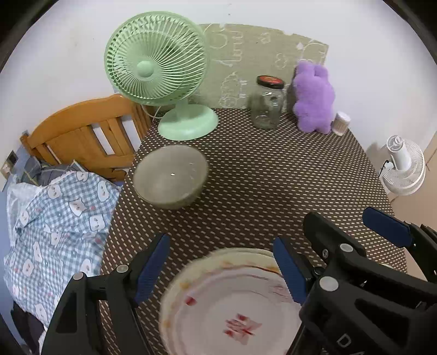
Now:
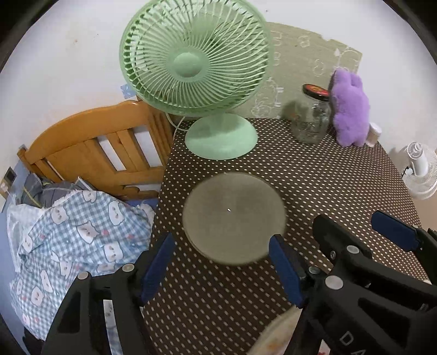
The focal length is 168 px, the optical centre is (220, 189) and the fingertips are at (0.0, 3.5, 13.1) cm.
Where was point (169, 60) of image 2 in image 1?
[134, 66]
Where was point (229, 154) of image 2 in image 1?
[189, 136]
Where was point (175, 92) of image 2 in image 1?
[140, 88]
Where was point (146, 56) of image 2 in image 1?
[121, 62]
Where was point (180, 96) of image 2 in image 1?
[143, 91]
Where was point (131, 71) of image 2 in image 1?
[112, 73]
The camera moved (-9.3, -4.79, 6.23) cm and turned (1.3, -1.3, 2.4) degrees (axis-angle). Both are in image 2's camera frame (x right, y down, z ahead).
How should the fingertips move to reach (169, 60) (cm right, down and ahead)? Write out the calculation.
In image 1: (134, 66)
Lens distortion: too large to triangulate
Depth by eye: about 15.0 cm
Right of the camera: about -6.1 cm
Down from the camera: about -15.4 cm
From the fingertips = (right, down, depth) - fingertips = (-6.1, -15.4, 15.0) - (0.0, 3.5, 13.1) = (-6.1, -18.9, 1.9) cm
Would closing now pinch that exact spot? no
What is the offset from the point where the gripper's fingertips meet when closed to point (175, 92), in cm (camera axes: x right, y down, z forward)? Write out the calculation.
In image 1: (140, 88)
Lens distortion: too large to triangulate
Depth by eye: about 19.3 cm
Right of the camera: about -6.0 cm
Down from the camera: about -13.1 cm
From the fingertips = (right, down, depth) - fingertips = (-6.0, -13.1, 19.3) - (0.0, 3.5, 13.1) = (-6.0, -16.6, 6.2) cm
Would closing now pinch that exact spot? no
